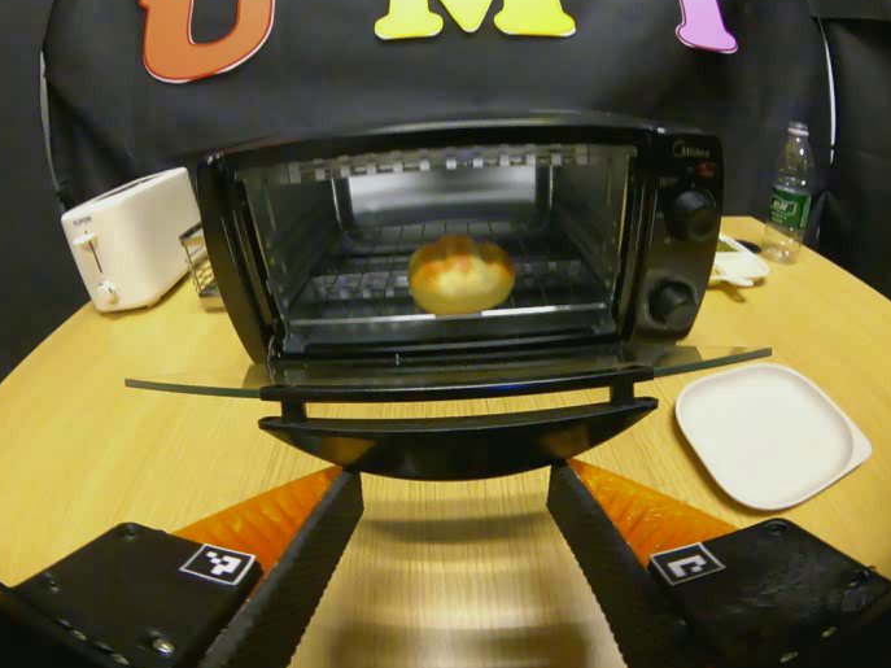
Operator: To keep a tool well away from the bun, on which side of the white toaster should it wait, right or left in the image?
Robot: Left
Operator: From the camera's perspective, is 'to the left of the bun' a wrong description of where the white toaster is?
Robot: No
